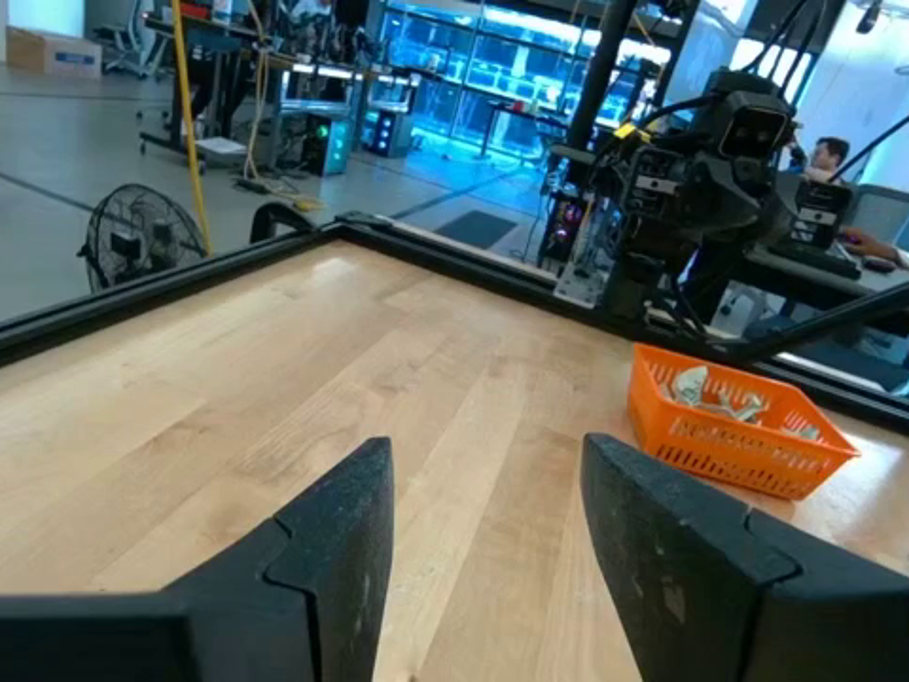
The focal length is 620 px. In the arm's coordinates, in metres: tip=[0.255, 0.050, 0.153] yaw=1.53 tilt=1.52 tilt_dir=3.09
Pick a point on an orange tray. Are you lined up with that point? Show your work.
Orange tray: pixel (748, 455)
Spot straight below the gripper: below the picture
Offset right in the picture: about 0.265 m
Offset up in the picture: about 0.287 m
Picture right, in the arm's axes = (cos(yaw), sin(yaw)) = (cos(1.53), sin(1.53)) = (0.041, 0.999)
Picture up, in the arm's axes = (-sin(yaw), cos(yaw)) = (-0.999, 0.041)
Move = offset right * picture right + offset up * picture up = 0.265 * (0.041, 0.999) + 0.287 * (-0.999, 0.041) = (-0.276, 0.277) m
Goal = tip + move = (0.255, 0.050) + (-0.276, 0.277) = (-0.021, 0.327) m
Distance to move = sqrt((-0.276)^2 + 0.277^2) = 0.391 m
Lined up (within 0.02 m)? 0.391 >= 0.02, so no
